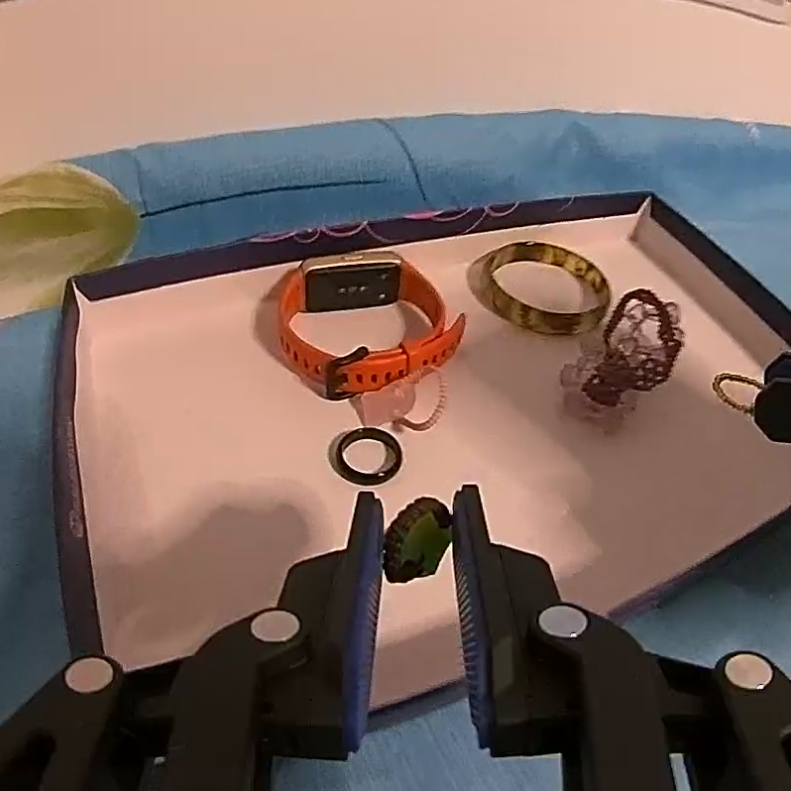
Does the orange watch measure less than 0.03 meters from side to side? Reply YES or NO.
NO
Report the depth value at the orange watch.
The range from the camera to the orange watch is 0.252 meters.
